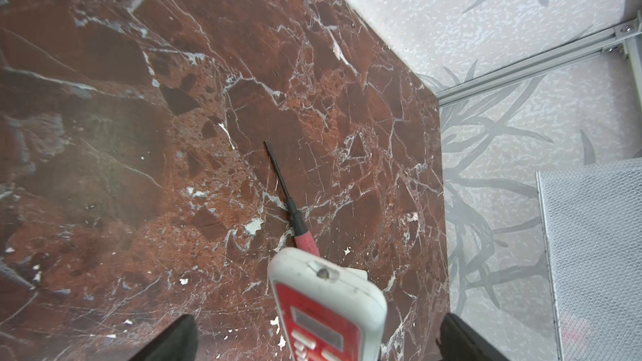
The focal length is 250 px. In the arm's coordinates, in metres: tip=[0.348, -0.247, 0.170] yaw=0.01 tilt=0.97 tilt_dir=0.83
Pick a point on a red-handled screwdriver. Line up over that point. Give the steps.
Red-handled screwdriver: pixel (308, 241)
Going straight down, the gripper lands at: (274, 316)
Error right in the image ~ 0.126 m
Error up in the image ~ 0.030 m
Image right, in the arm's axes = (cos(yaw), sin(yaw)) = (cos(0.01), sin(0.01)) = (1.000, 0.010)
Image up, in the arm's axes = (-sin(yaw), cos(yaw)) = (-0.010, 1.000)
Move = error right * image right + error up * image up = 0.126 * (1.000, 0.010) + 0.030 * (-0.010, 1.000) = (0.126, 0.031) m
Goal = tip + move = (0.348, -0.247) + (0.126, 0.031) = (0.474, -0.216) m
Length of the move = sqrt(0.126**2 + 0.031**2) = 0.130 m
Lined up before the move (within 0.02 m)? 0.130 >= 0.02, so no
